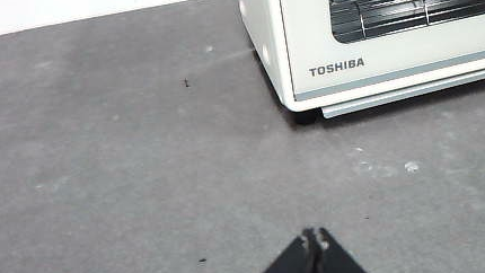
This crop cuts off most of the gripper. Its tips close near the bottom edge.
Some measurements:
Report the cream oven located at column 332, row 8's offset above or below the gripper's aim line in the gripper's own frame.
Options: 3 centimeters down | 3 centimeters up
3 centimeters up
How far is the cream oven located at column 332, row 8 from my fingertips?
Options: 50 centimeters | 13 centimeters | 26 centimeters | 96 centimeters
26 centimeters
